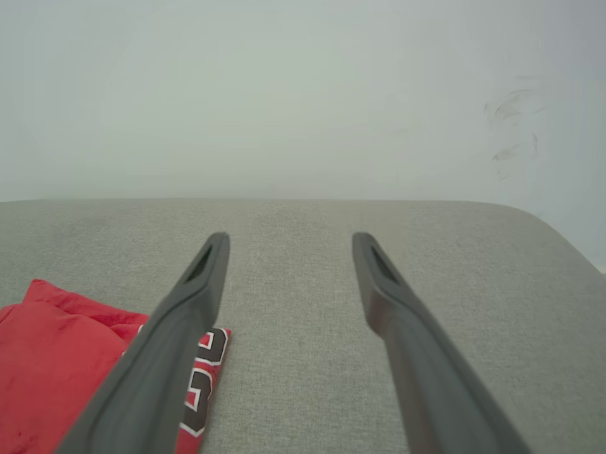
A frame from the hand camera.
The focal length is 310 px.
Would point (64, 306) be farther from the viewpoint than point (69, 84)?
no

distance from camera to point (251, 205)? In centimeters, please. Digits only.
50.9

How far does point (459, 138) lie from the point of view of this shot? In centimeters, please. Digits only.
63.7

Find the distance between point (223, 21) and the camera. In centimeters, please. Digits only.
55.5

Between point (226, 394) and point (225, 249), which is further from where the shot was taken?
point (226, 394)

Measure the straight-line distance from point (459, 138) to point (225, 249). In centimeters, please. Digits only.
66.2

